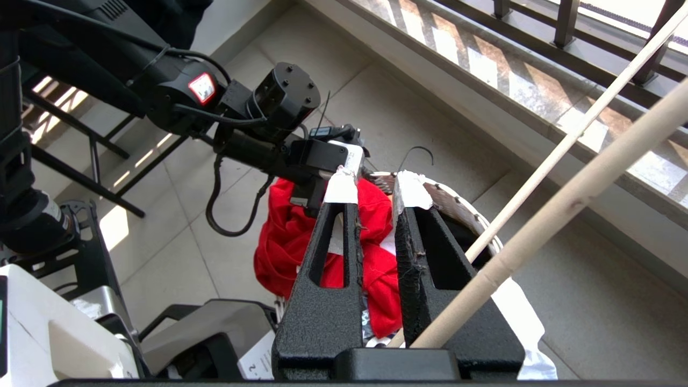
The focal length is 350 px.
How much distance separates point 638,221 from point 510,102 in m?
0.273

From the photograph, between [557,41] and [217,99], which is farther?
[557,41]

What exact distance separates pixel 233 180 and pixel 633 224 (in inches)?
41.94

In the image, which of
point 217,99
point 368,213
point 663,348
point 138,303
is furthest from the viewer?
point 138,303

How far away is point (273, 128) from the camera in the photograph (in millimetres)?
334

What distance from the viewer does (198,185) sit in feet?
4.131

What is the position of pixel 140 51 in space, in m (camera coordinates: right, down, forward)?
(-0.171, -0.118, 0.288)

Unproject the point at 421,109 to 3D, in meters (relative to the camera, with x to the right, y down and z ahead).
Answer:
(0.210, -0.240, 0.996)

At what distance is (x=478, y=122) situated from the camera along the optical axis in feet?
2.593

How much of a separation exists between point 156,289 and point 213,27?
1024mm

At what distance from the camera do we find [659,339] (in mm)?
603

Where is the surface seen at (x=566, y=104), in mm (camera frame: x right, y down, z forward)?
(350, -144, 559)

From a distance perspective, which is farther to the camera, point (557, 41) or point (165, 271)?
point (165, 271)

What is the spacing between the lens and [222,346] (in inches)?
26.69

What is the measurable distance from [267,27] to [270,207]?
1192 mm

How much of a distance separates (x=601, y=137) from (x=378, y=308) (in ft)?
1.359

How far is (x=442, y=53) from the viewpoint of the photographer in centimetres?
70.0

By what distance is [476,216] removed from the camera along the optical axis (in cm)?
48.7

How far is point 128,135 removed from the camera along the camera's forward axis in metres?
1.559

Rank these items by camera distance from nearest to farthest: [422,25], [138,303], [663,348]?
[663,348]
[422,25]
[138,303]

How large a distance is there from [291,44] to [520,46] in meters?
0.962

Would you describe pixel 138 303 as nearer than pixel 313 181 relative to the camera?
No

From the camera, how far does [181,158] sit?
1361 millimetres
